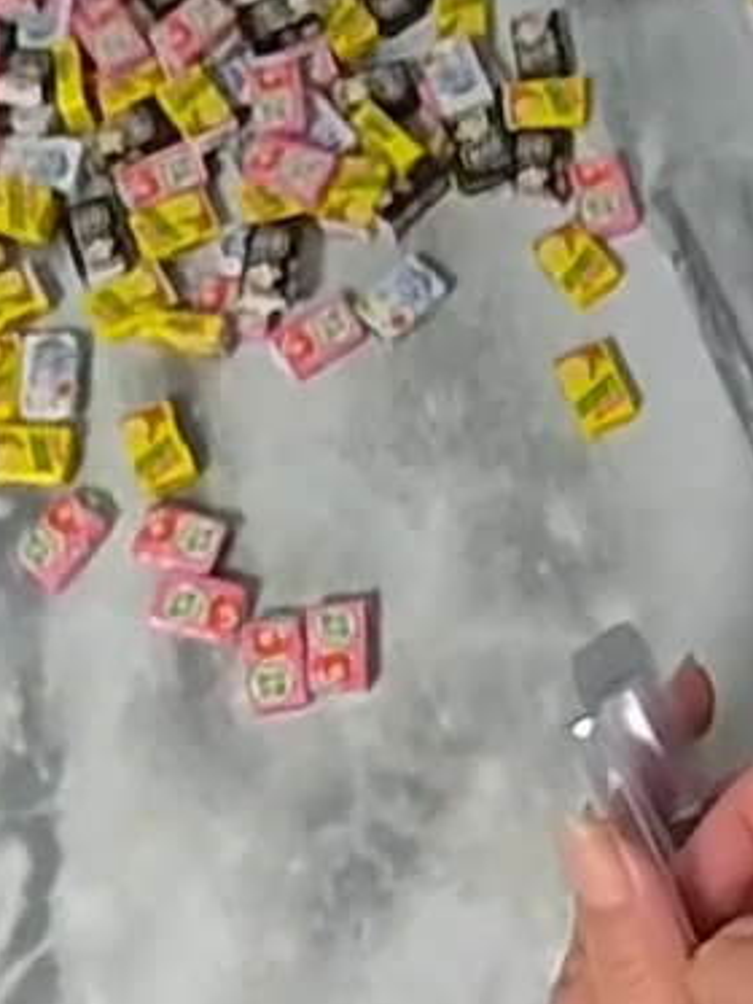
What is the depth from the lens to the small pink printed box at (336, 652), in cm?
44.2
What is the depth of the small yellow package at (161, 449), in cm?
46.3
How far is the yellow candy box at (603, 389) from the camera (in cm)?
46.6
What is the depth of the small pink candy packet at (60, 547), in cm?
45.5
